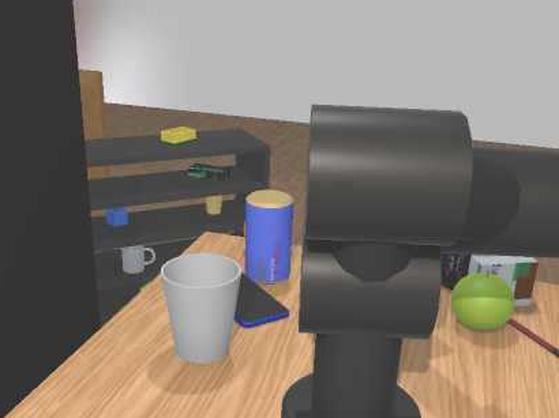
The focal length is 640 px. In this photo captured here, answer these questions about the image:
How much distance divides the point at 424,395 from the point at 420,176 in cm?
33.3

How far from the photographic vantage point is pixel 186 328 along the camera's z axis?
0.696 meters

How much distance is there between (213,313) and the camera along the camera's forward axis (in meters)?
0.688

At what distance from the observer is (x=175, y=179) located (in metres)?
2.147

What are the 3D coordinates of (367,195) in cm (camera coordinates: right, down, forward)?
(6.0, -0.9, 43.8)

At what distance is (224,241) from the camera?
104.5cm

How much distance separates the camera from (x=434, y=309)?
50.4 centimetres

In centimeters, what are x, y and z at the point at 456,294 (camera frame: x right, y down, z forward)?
(22.1, 10.8, 79.9)

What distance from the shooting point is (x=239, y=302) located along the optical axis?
835 millimetres

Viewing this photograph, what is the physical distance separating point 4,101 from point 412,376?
65.8cm

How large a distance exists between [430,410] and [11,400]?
0.676 meters

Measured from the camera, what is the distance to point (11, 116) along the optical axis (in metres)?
0.919

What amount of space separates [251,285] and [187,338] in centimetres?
19.7

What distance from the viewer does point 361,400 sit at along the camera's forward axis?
551mm

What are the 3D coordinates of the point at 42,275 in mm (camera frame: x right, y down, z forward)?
(-383, 109, 1034)

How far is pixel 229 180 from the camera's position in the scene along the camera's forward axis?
215.6cm
